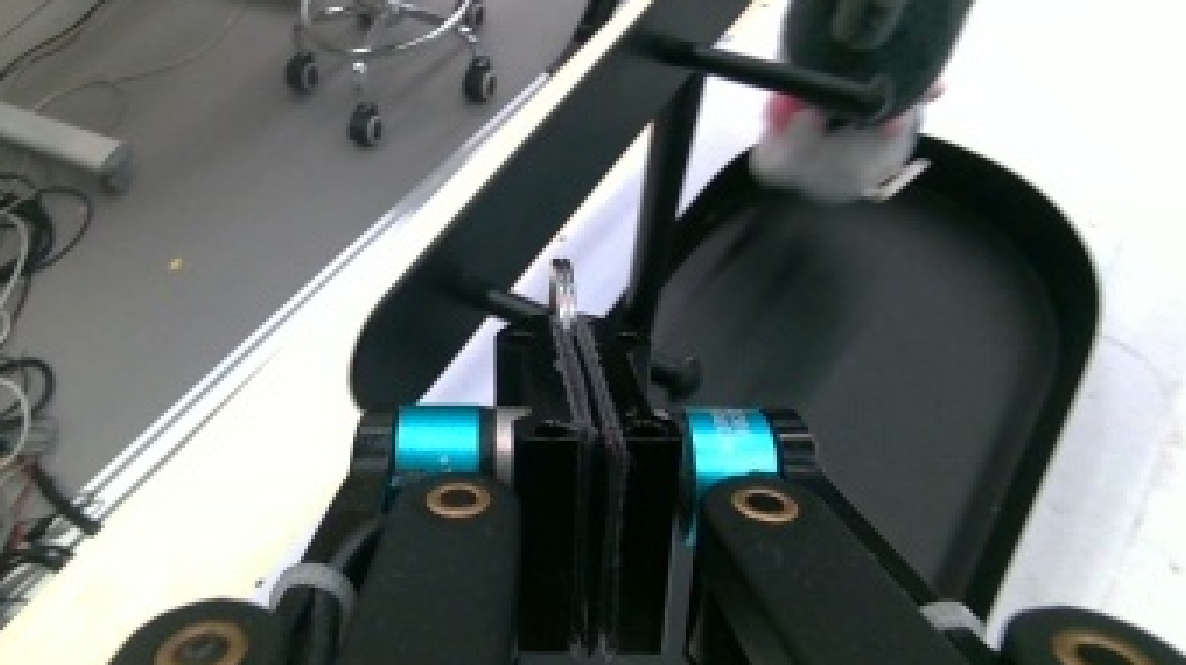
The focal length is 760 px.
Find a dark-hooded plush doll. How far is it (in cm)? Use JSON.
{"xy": [883, 1], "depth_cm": 21.8}
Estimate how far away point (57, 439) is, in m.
1.130
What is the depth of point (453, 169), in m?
1.310
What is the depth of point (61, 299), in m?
1.272
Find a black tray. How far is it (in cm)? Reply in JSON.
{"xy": [893, 316], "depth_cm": 31.7}
